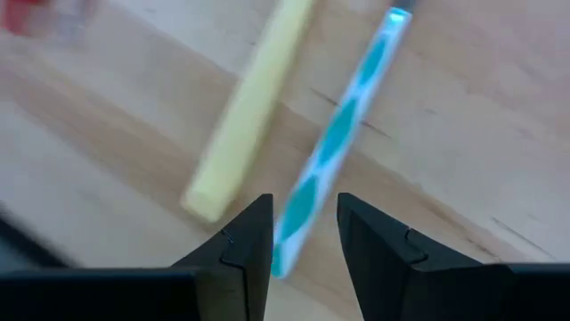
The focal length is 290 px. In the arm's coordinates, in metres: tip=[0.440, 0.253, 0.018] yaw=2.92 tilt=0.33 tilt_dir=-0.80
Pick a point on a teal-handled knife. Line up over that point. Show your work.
Teal-handled knife: at (315, 182)
Spot straight below the gripper: (316, 198)
Error right in the picture ~ -0.001 m
Error up in the picture ~ 0.007 m
Picture right, in the arm's axes = (cos(yaw), sin(yaw)) = (cos(2.92), sin(2.92)) = (-0.976, 0.220)
Picture up, in the arm's axes = (-sin(yaw), cos(yaw)) = (-0.220, -0.976)
Move = error right * picture right + error up * picture up = -0.001 * (-0.976, 0.220) + 0.007 * (-0.220, -0.976) = (-0.001, -0.007) m
Target = tip + move = (0.440, 0.253) + (-0.001, -0.007) = (0.439, 0.246) m
Distance to move = sqrt((-0.001)**2 + (-0.007)**2) = 0.007 m
Lined up before moving (within 0.02 m)? 0.007 < 0.02, so yes
